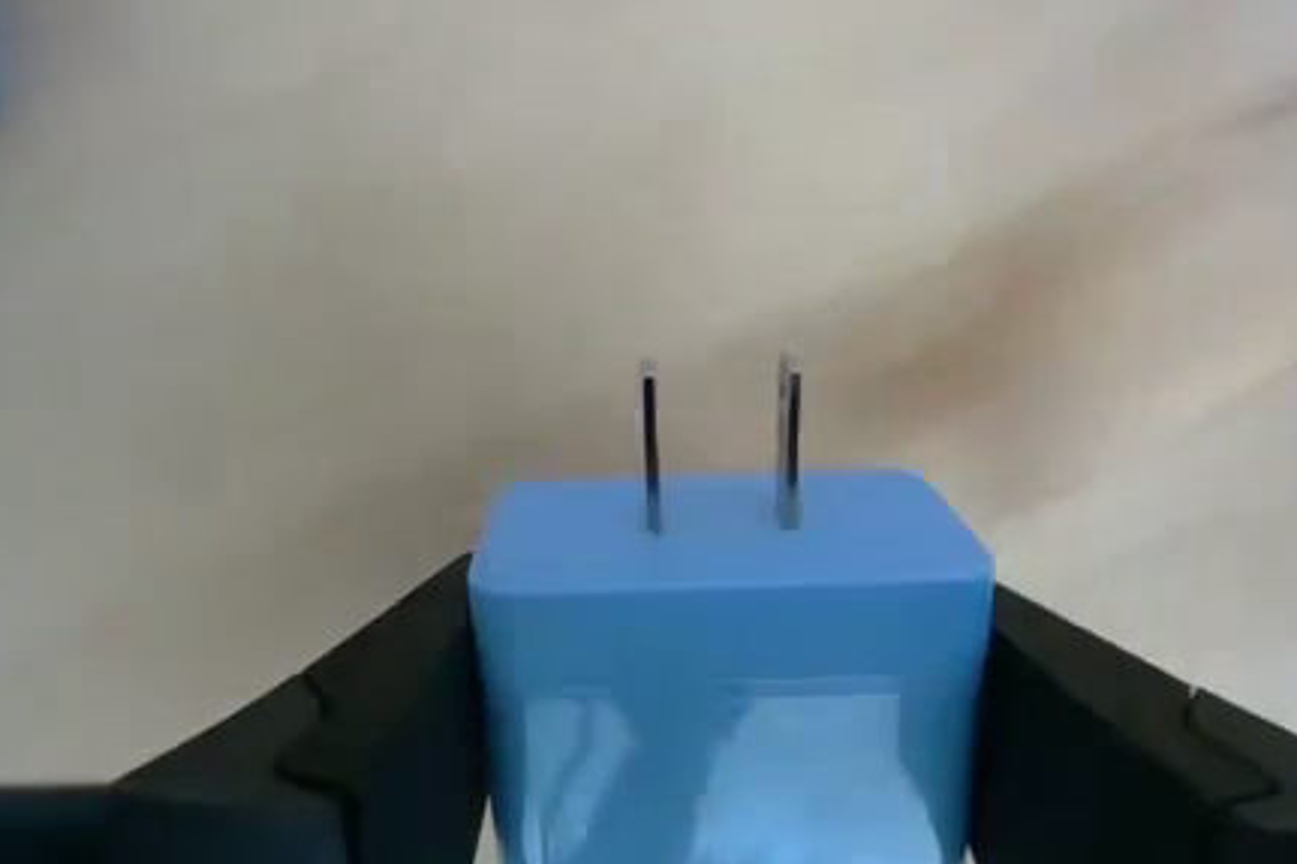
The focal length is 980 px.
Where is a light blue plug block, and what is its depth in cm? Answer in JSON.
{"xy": [732, 675], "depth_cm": 8.2}
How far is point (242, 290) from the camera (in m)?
0.117
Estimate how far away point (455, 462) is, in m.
0.128
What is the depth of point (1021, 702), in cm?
8.1
